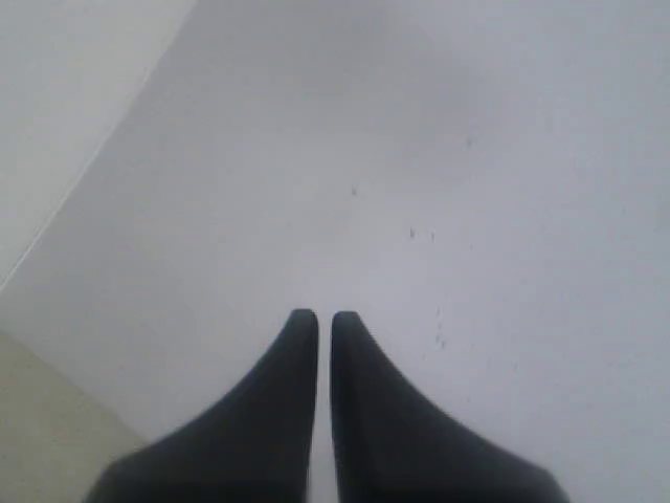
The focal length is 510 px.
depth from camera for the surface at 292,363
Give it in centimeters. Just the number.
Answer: 9
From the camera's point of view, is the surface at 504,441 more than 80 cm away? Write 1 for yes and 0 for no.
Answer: 0
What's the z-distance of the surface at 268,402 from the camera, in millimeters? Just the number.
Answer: 77
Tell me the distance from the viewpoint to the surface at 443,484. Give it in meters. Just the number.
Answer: 0.05
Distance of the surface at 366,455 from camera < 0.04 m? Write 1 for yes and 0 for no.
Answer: 0
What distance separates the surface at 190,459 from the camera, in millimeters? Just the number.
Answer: 57
